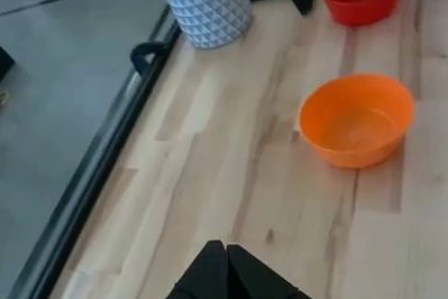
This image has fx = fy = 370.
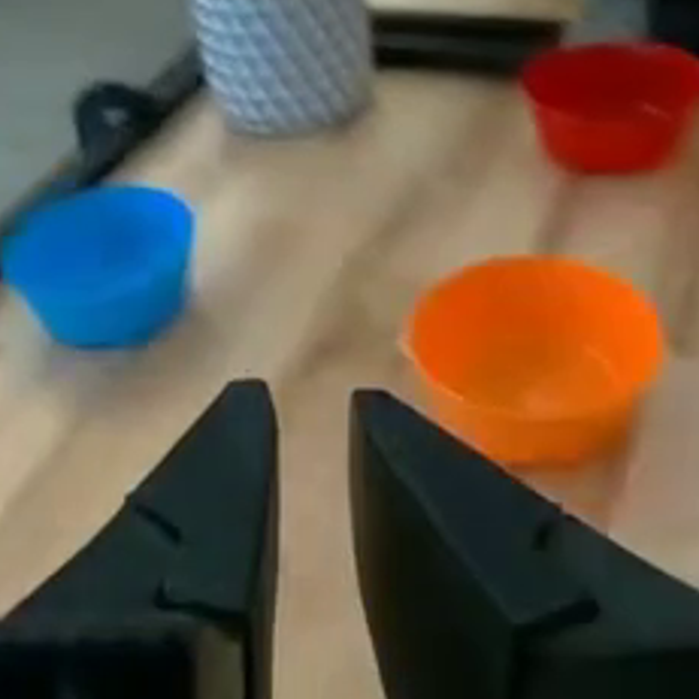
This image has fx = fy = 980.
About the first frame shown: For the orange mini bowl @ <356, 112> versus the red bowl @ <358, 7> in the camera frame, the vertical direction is down.
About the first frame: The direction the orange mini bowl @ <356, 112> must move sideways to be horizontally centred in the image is left.
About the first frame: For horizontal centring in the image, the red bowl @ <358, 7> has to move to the left.
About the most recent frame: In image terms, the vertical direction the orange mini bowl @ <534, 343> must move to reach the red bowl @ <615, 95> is up.
